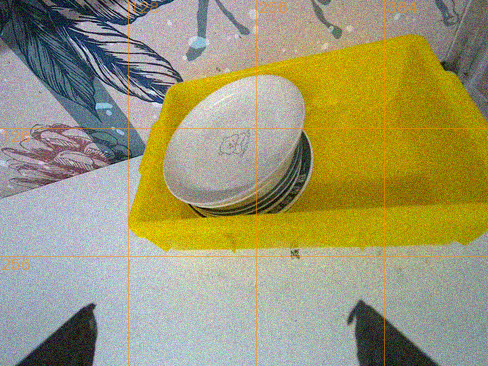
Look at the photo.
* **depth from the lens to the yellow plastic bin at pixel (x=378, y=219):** 22.6 cm
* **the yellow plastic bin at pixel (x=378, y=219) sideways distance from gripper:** 13.5 cm to the right
